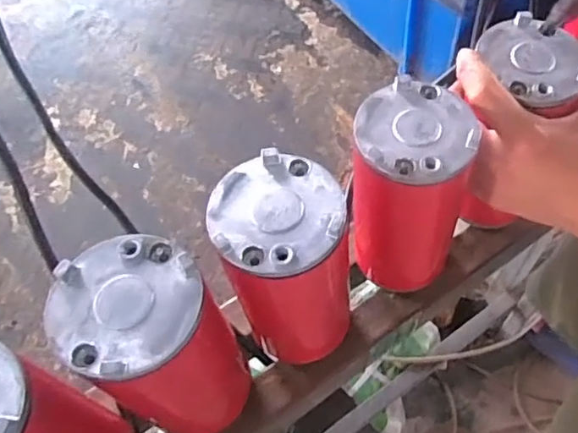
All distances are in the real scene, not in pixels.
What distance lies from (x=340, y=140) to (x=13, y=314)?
0.31 m

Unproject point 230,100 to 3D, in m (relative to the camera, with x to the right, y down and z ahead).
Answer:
(-0.056, -0.117, 0.593)

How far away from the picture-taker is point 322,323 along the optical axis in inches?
17.96

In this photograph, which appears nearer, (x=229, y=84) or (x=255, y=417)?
(x=255, y=417)

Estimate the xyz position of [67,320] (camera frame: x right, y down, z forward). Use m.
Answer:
(-0.106, 0.051, 0.300)

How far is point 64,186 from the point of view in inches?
21.79

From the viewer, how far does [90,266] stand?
31.4cm

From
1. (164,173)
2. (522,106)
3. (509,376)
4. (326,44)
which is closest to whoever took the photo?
(522,106)

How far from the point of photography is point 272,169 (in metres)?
0.34

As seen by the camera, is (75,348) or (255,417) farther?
(255,417)

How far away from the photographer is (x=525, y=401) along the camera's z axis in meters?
1.18

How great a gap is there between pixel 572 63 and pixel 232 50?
14.55 inches

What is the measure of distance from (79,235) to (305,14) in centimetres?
33.3

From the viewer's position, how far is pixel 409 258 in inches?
18.62

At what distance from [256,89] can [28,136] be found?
21.8 cm

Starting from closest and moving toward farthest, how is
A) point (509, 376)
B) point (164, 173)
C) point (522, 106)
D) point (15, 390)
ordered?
point (15, 390) → point (522, 106) → point (164, 173) → point (509, 376)

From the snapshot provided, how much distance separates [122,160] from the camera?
0.56 meters

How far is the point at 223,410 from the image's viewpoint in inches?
16.95

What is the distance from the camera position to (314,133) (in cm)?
56.4

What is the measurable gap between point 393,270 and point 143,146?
0.27 metres

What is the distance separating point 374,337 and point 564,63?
24.7 centimetres

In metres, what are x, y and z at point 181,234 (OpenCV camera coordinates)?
(-0.091, 0.016, 0.518)

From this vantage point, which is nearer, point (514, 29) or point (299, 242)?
point (299, 242)
